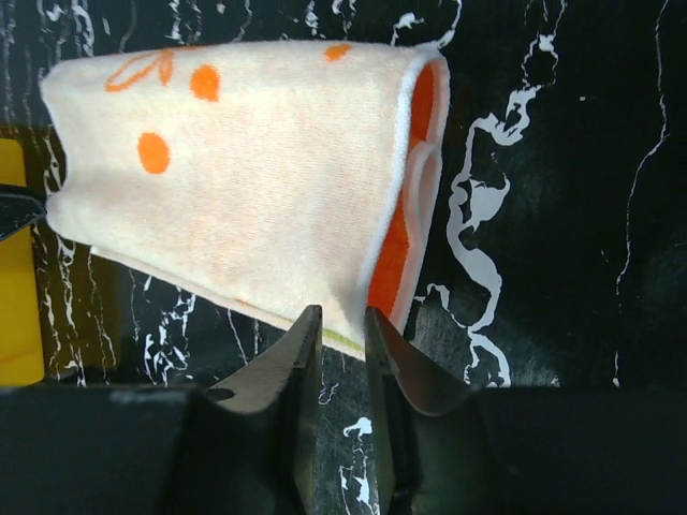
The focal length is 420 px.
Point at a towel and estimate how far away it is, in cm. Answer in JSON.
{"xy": [247, 193], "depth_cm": 19.9}
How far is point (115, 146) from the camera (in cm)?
24.2
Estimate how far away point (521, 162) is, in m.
0.161
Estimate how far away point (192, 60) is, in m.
0.196
